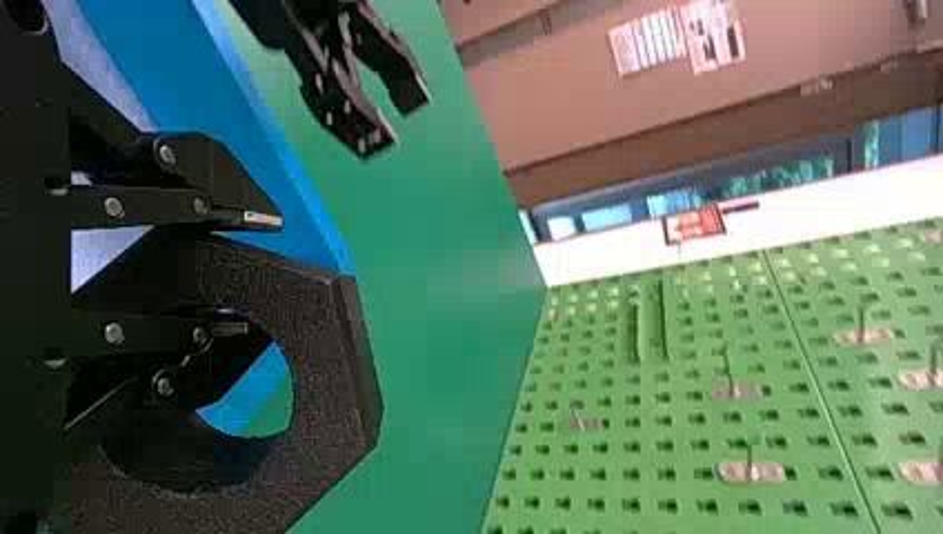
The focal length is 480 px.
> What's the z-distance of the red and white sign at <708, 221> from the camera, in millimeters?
1418 mm.
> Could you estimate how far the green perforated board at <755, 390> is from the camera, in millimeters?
747 mm.
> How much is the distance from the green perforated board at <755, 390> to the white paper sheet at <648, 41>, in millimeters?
1884 mm.
